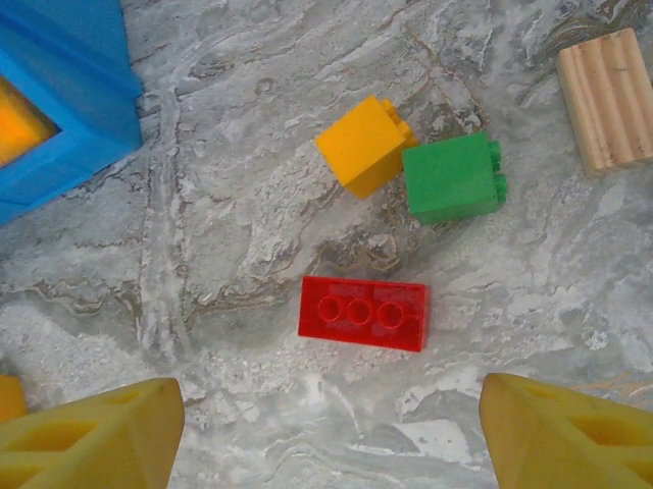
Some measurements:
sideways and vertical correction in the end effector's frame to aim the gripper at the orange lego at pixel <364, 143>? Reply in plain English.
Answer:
To center the orange lego at pixel <364, 143> on the tool axis, the gripper moves 0.018m to the right and 0.033m up.
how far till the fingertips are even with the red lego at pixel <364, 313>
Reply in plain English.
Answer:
0.101m more.
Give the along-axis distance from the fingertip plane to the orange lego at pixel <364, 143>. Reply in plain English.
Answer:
Around 0.131m forward.
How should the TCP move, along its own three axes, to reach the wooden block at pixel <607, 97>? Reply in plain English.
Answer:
Go 0.123m to the right, 0.057m up and 0.116m forward.
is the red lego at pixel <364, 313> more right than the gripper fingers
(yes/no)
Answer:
yes
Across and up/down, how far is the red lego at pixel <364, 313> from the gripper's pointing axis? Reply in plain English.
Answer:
To line the gripper up with the red lego at pixel <364, 313> in its own frame, it should move 0.018m to the right and 0.048m down.
